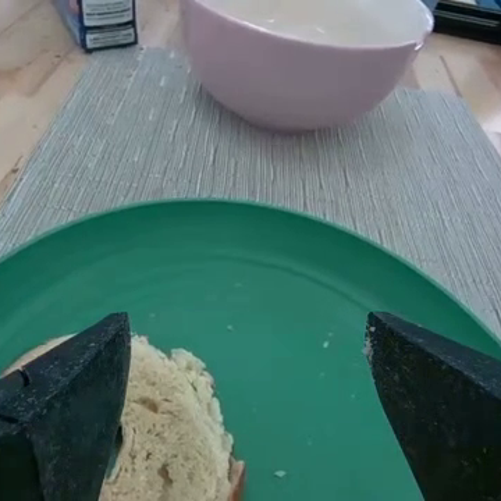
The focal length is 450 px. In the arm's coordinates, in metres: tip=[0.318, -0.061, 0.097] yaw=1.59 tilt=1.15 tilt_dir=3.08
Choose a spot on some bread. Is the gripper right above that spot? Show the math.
Bread: pixel (170, 416)
Spot straight below the gripper: (206, 446)
Error right in the image ≈ -0.014 m
Error up in the image ≈ 0.009 m
Image right, in the arm's axes = (cos(yaw), sin(yaw)) = (cos(1.59), sin(1.59)) = (-0.019, 1.000)
Image up, in the arm's axes = (-sin(yaw), cos(yaw)) = (-1.000, -0.019)
Move = error right * image right + error up * image up = -0.014 * (-0.019, 1.000) + 0.009 * (-1.000, -0.019) = (-0.009, -0.014) m
Target = tip + move = (0.318, -0.061) + (-0.009, -0.014) = (0.309, -0.075) m
Length of the move = sqrt((-0.009)^2 + (-0.014)^2) = 0.017 m
Lined up (within 0.02 m)? 0.017 < 0.02, so yes
